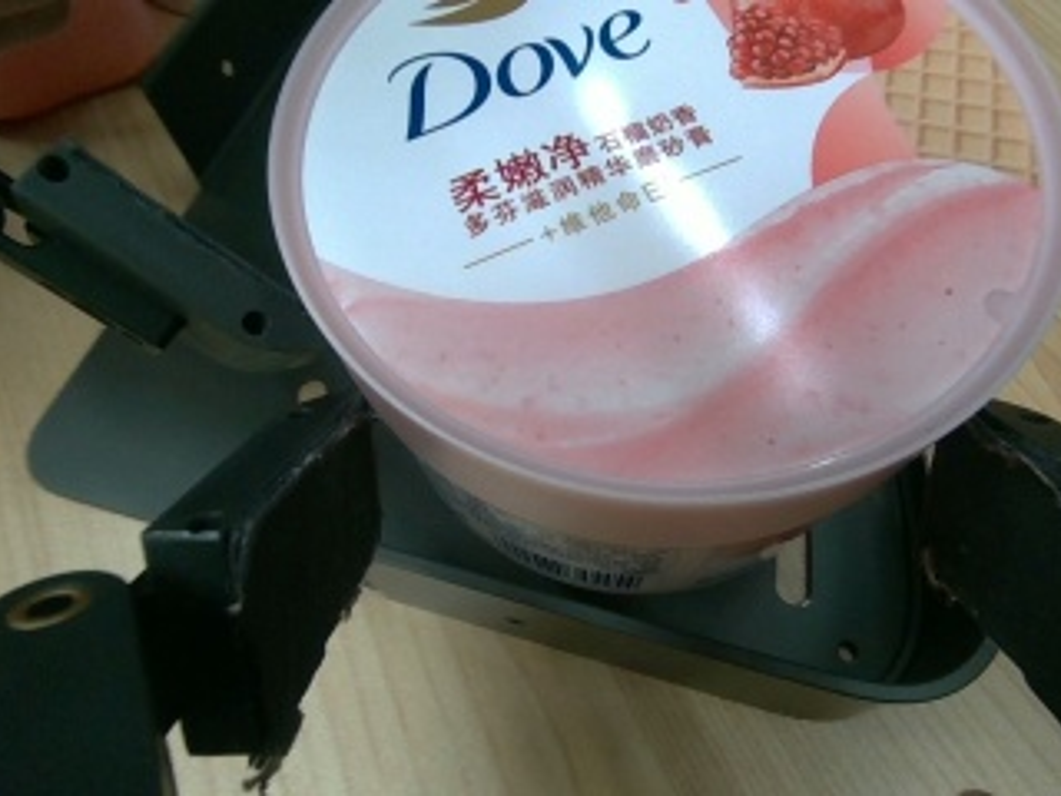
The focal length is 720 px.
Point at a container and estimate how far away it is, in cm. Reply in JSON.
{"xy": [681, 270], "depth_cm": 7.9}
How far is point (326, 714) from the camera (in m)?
0.15
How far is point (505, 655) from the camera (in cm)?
16.1
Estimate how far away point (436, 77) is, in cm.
9.0
